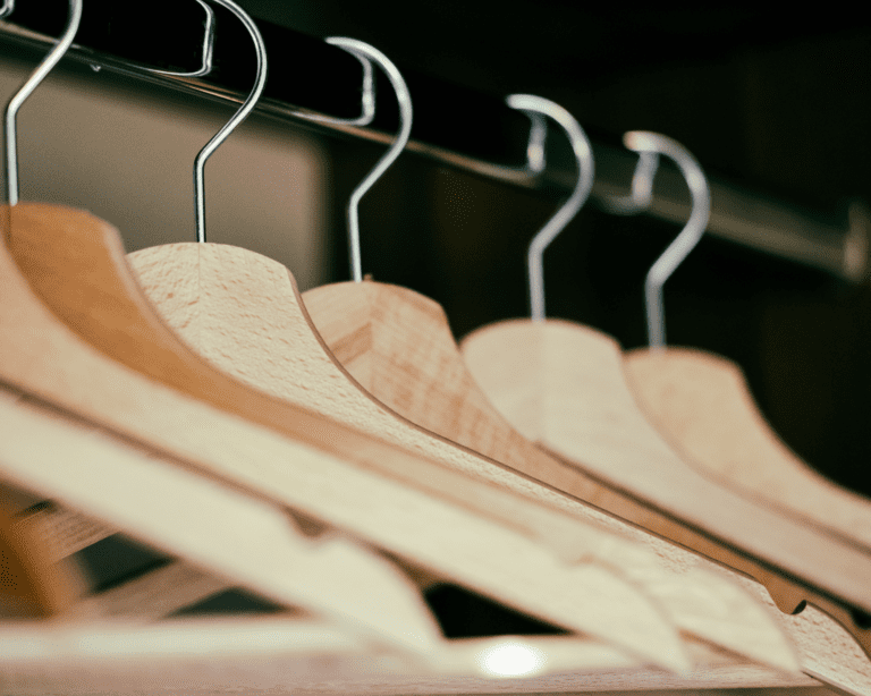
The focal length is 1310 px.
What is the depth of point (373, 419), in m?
0.324
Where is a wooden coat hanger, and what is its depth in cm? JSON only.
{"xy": [306, 375], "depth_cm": 32.9}
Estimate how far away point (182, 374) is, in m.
0.305
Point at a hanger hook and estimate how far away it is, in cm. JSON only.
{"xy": [390, 152], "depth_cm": 41.6}
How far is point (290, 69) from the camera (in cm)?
39.8
